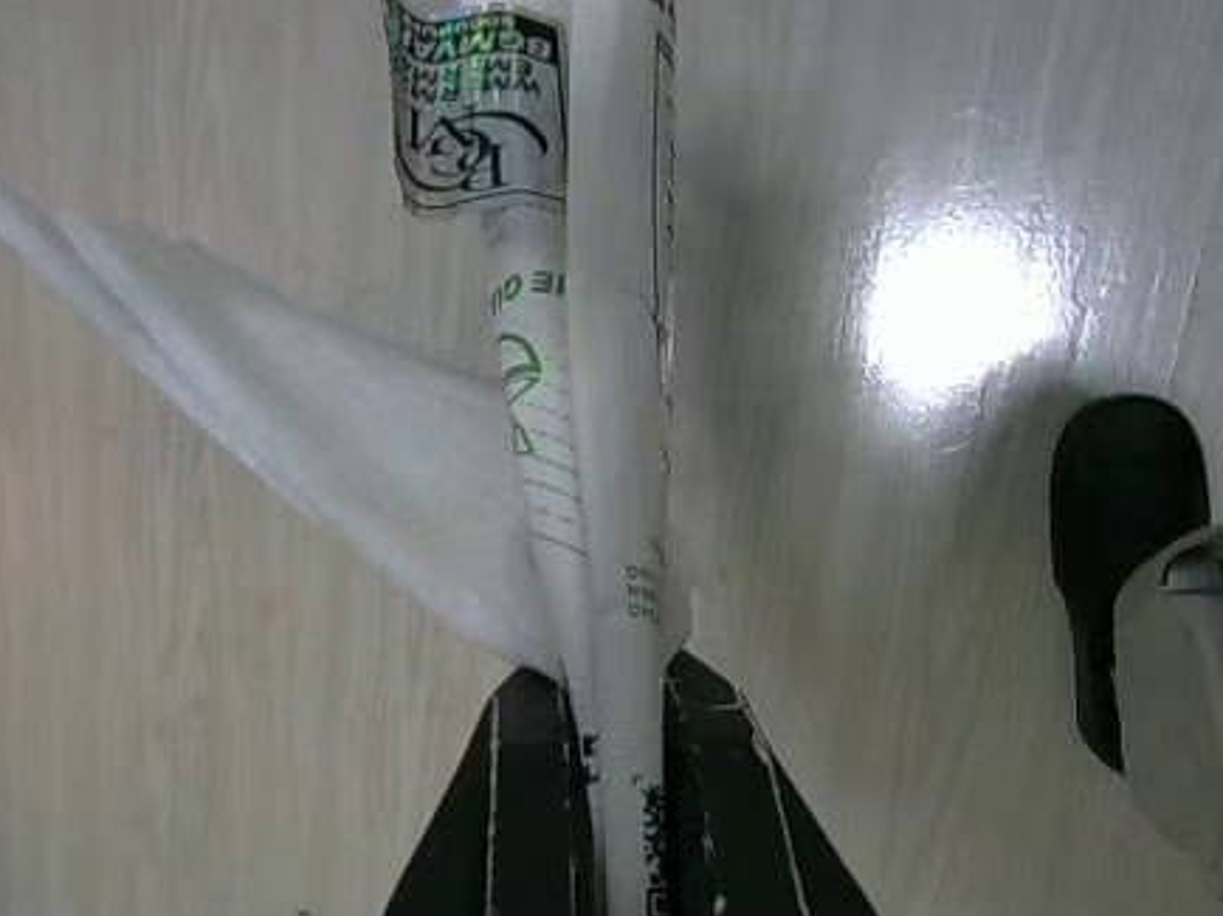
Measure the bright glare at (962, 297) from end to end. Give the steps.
True size ≈ 9.2 cm
Edges: (866, 342), (1045, 259)
Size in pixels = √((1045 − 866)² + (342 − 259)²) = 197 px
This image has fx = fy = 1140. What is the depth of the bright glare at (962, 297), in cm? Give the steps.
Depth = focal length × true size / size in pixels = 1140 × 9.2 / 197 = 53.2 cm
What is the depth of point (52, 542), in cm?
69.9
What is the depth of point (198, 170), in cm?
61.3
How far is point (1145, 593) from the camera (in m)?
0.33
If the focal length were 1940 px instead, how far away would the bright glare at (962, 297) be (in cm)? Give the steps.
Depth = focal length × true size / size in pixels = 1940 × 9.2 / 197 = 90.6 cm
